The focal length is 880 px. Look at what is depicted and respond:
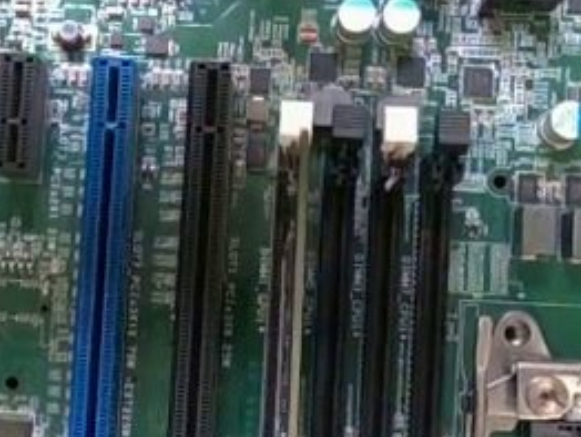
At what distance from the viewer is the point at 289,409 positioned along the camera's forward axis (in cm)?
17.8

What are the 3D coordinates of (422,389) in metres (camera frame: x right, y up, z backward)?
(0.027, -0.036, -0.183)

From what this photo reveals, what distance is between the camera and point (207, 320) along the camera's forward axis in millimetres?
182

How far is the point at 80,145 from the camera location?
0.19m

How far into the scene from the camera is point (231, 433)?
0.18 meters

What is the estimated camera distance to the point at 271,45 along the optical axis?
0.20 m

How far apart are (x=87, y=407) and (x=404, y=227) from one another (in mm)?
77

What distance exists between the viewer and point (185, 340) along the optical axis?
7.11 inches

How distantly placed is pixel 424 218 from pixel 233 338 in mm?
48

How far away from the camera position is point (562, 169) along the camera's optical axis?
194mm

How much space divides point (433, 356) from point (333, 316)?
22 mm

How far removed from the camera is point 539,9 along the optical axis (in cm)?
19.7

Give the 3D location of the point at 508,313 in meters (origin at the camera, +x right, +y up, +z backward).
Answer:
(0.046, -0.020, -0.188)
